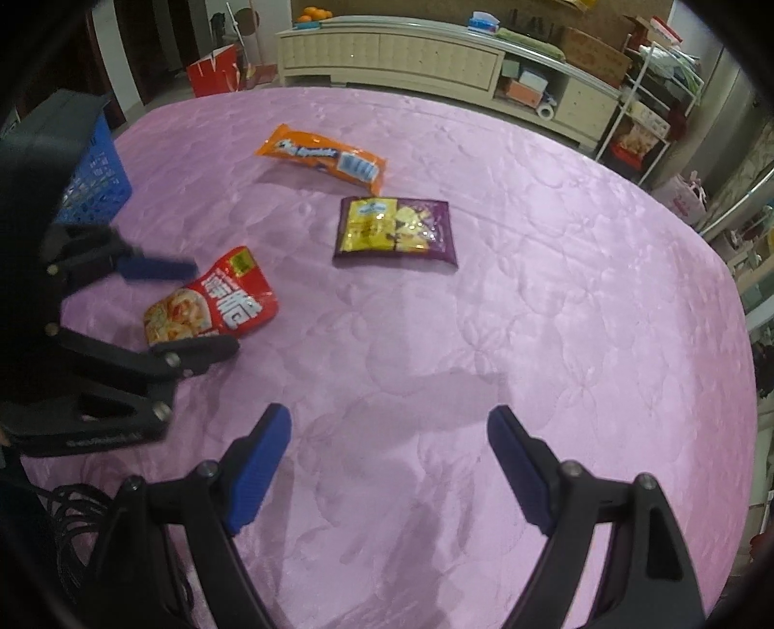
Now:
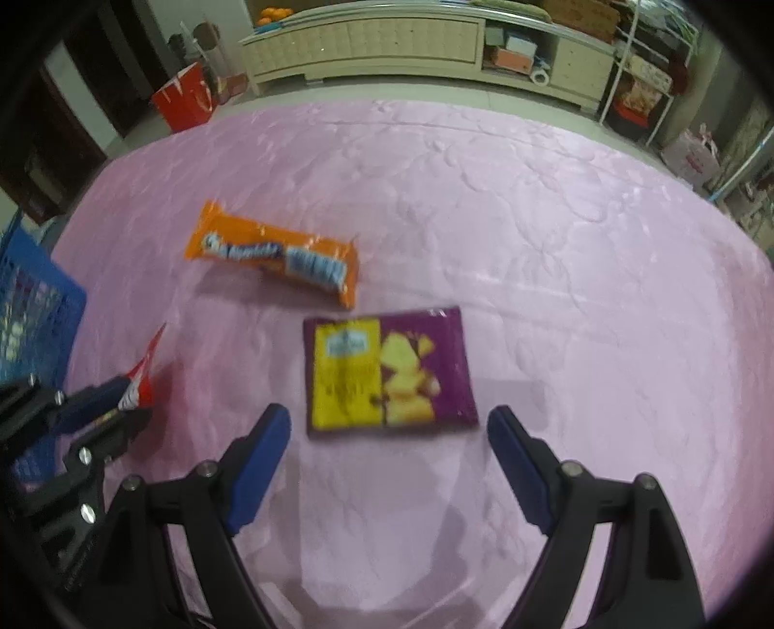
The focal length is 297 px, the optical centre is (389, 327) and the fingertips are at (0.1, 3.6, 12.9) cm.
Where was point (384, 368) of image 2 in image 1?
[397, 221]
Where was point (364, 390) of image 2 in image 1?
[383, 230]
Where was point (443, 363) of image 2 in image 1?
[436, 224]
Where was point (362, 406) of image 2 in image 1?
[380, 238]
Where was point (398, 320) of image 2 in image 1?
[409, 200]
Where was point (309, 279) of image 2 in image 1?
[353, 174]
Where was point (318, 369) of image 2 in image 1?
[349, 223]
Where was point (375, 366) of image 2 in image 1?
[391, 220]
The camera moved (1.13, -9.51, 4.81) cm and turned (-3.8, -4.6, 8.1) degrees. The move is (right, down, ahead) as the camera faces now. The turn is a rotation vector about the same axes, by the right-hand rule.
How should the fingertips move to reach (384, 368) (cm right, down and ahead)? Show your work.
Same point in image 1: (397, 221)
Lens distortion: small
Without the rotation = (397, 221) rotated by (3.8, 4.6, -8.1) degrees = (404, 196)
Shift in y = 196 − 368 = -172 px
Pixels from centre = 196 − 327 = -131 px
Depth = (focal length × move down − pixels from centre × move ahead) ÷ shift = (297 × (-9.51) − (-131) × 4.81) ÷ (-172) = (-2824.47 − (-630.11)) ÷ (-172) = -2194.36 ÷ (-172) = 12.8 cm
Right of the camera = (x − centre x) × depth ÷ focal length = (384 − 389) × 12.8 ÷ 297 = -0.2 cm
Down from the camera = (y − centre y) × depth ÷ focal length = (368 − 327) × 12.8 ÷ 297 = 1.8 cm
From the fingertips = (right, down, depth) − fingertips = (-0.2, 1.8, 12.8) − (0.1, 3.6, 12.9) = (-0.3, -1.8, -0.1) cm
Between the fingers? no
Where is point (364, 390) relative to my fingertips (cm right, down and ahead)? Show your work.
Same point in image 1: (383, 230)
Lens distortion: small
Without the rotation = (383, 230) rotated by (3.8, 4.6, -8.1) degrees = (392, 208)
Shift in y = 208 − 390 = -182 px
Pixels from centre = 208 − 327 = -119 px
Depth = (focal length × move down − pixels from centre × move ahead) ÷ shift = (297 × (-9.51) − (-119) × 4.81) ÷ (-182) = (-2824.47 − (-572.39)) ÷ (-182) = -2252.08 ÷ (-182) = 12.4 cm
Right of the camera = (x − centre x) × depth ÷ focal length = (364 − 389) × 12.4 ÷ 297 = -1.0 cm
Down from the camera = (y − centre y) × depth ÷ focal length = (390 − 327) × 12.4 ÷ 297 = 2.6 cm
From the fingertips = (right, down, depth) − fingertips = (-1.0, 2.6, 12.4) − (0.1, 3.6, 12.9) = (-1.1, -1.0, -0.5) cm
Between the fingers? maybe
